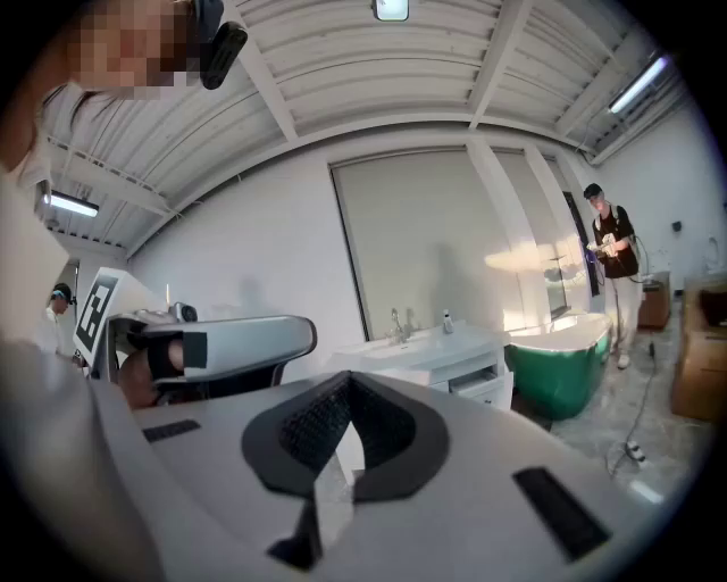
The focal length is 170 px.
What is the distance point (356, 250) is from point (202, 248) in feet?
5.052

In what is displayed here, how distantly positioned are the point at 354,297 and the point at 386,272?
342 millimetres

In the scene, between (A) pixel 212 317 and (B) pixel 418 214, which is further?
(B) pixel 418 214

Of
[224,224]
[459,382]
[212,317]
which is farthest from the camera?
[224,224]

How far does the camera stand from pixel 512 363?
77.3 centimetres

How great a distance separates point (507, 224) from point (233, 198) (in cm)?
262.0

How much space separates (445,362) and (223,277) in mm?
1752

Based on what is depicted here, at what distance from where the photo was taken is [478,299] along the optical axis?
126.2cm

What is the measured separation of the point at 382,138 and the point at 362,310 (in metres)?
1.578

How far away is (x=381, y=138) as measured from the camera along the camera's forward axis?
1.272m

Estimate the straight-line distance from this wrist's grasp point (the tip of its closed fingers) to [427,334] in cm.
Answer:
114.1

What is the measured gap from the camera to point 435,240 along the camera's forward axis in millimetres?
1327

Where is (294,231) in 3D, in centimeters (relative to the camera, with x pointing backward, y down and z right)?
(-126.2, -46.2, -50.4)

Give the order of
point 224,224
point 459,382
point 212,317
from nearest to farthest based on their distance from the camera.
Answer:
1. point 459,382
2. point 212,317
3. point 224,224

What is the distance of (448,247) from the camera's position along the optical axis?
4.312 ft

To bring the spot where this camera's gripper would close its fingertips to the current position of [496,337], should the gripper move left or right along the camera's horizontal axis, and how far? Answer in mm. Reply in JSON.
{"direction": "right", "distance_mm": 672}

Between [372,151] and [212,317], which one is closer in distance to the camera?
[212,317]

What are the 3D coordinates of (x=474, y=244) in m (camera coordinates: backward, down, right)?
(-1.297, -0.391, 0.996)

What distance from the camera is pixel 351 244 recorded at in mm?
1377

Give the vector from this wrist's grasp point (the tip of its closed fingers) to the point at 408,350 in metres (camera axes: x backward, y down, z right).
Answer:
(-0.889, 0.318, 0.309)

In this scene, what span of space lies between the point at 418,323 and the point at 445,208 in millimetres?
1029

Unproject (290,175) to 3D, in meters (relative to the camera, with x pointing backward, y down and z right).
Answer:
(-1.308, -1.024, -0.615)

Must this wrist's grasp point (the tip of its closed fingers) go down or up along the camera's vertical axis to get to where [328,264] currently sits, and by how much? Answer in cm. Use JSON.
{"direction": "up", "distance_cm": 24.0}

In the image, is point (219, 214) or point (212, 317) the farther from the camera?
point (219, 214)

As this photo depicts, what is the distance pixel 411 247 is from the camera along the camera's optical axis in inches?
52.65

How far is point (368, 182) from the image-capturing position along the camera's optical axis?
55.55 inches

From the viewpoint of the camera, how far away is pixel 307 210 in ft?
4.156
